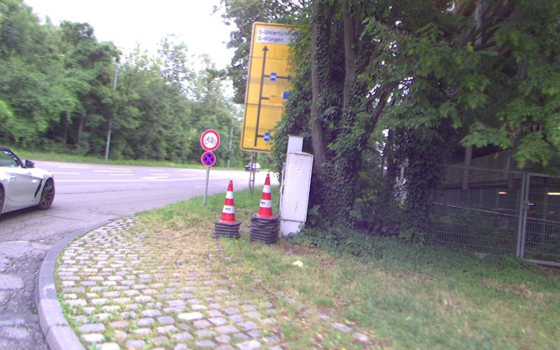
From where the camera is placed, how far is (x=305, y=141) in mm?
11027

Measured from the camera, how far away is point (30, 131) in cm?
3194

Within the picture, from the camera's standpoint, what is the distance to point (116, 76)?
40981 millimetres

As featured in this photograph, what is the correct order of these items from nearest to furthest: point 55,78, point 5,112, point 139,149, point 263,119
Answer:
point 263,119 → point 5,112 → point 55,78 → point 139,149

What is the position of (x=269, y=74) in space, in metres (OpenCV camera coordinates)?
(-0.46, -4.23, 20.13)

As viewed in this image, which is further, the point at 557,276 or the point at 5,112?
the point at 5,112

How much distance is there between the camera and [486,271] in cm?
785

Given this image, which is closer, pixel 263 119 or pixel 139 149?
pixel 263 119

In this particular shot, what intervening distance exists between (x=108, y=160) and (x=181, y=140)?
1928 centimetres

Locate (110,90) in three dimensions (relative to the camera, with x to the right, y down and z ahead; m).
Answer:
(-13.68, -6.57, 37.46)

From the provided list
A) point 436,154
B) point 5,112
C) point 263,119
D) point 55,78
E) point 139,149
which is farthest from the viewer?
point 139,149

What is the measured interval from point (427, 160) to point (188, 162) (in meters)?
55.4

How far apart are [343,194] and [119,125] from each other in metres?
35.3

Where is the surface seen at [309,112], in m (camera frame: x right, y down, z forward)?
(0.72, -1.46, 11.14)

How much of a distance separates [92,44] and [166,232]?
101 ft

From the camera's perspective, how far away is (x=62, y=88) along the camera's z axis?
3428 cm

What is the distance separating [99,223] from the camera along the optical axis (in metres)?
9.53

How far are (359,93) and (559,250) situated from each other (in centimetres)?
632

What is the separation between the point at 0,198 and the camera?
25.9ft

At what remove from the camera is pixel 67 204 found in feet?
38.5

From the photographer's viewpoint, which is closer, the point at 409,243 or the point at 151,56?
the point at 409,243

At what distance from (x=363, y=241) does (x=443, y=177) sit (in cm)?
235

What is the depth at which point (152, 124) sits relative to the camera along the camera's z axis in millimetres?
50703
